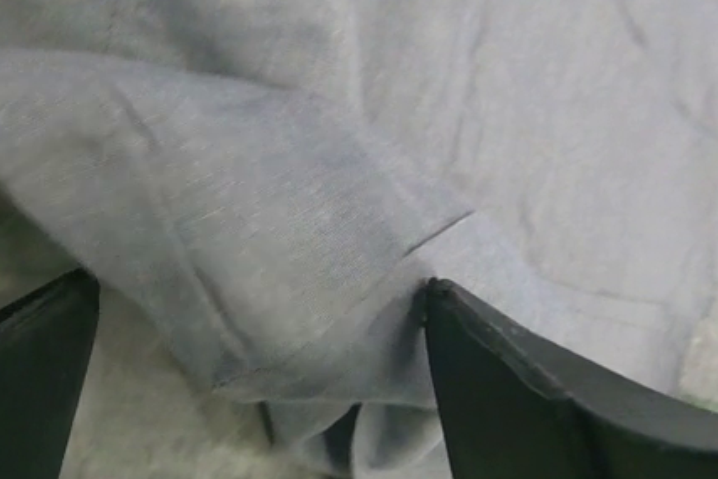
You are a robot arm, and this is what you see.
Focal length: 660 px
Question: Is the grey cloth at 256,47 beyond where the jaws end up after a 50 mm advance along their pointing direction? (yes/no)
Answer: Yes.

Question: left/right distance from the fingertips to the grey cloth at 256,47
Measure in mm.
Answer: left: 3

